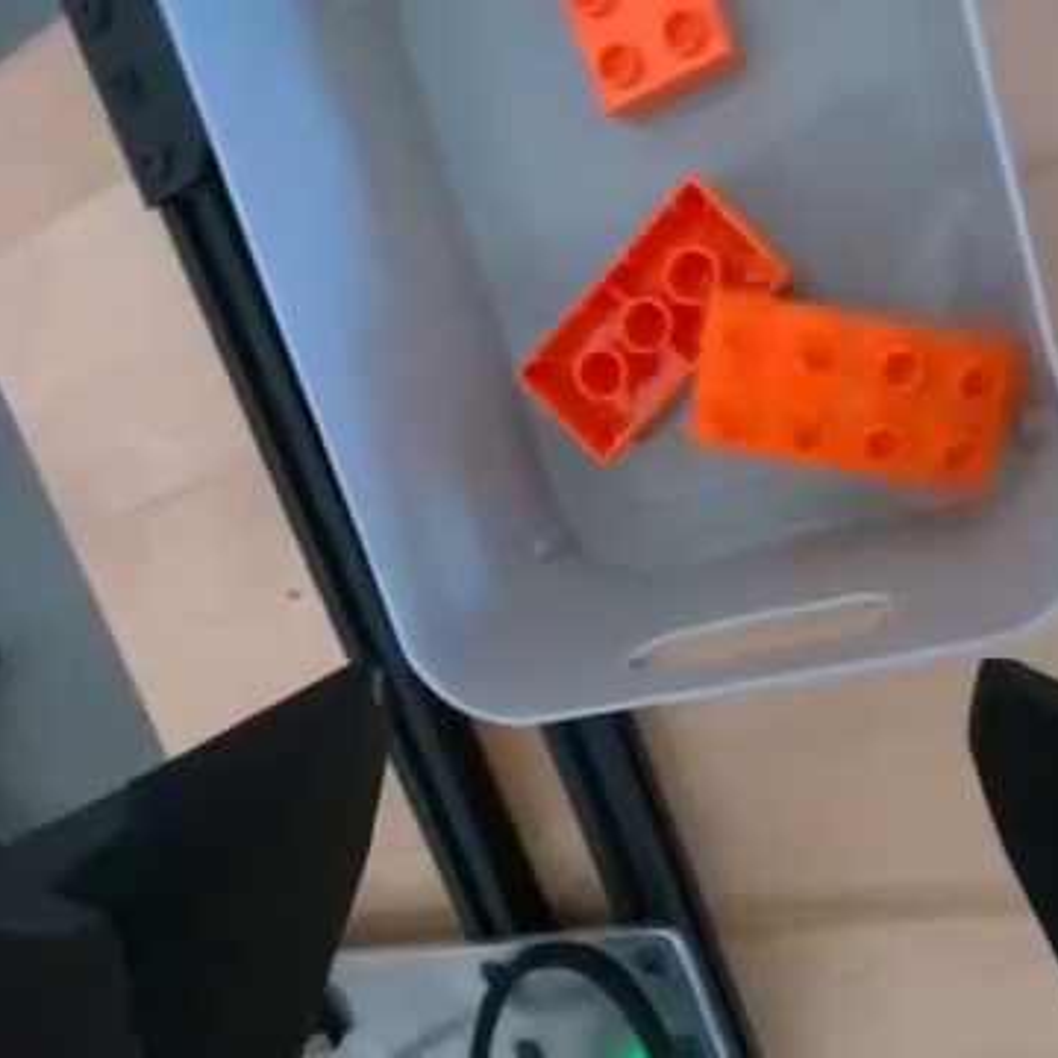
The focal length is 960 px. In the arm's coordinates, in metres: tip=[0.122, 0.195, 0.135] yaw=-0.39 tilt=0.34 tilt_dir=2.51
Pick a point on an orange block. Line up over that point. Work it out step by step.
Orange block: at (850, 392)
Going straight down, the gripper lands at: (837, 472)
Error right in the image ≈ 0.005 m
Error up in the image ≈ 0.024 m
Image right, in the arm's axes = (cos(yaw), sin(yaw)) = (cos(-0.39), sin(-0.39)) = (0.925, -0.380)
Image up, in the arm's axes = (-sin(yaw), cos(yaw)) = (0.380, 0.925)
Move = error right * image right + error up * image up = 0.005 * (0.925, -0.380) + 0.024 * (0.380, 0.925) = (0.014, 0.020) m
Target = tip + move = (0.122, 0.195) + (0.014, 0.020) = (0.136, 0.215) m
Distance to move = sqrt(0.014^2 + 0.020^2) = 0.024 m
Already lined up (within 0.02 m)? 0.024 >= 0.02, so no
